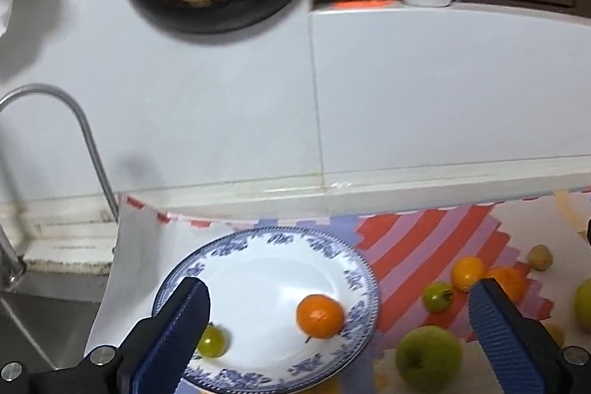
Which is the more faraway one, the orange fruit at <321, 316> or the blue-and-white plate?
blue-and-white plate
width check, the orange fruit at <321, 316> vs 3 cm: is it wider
Yep.
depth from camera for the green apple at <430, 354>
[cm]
23.2
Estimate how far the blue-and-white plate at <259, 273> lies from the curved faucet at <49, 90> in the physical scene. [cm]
28.6
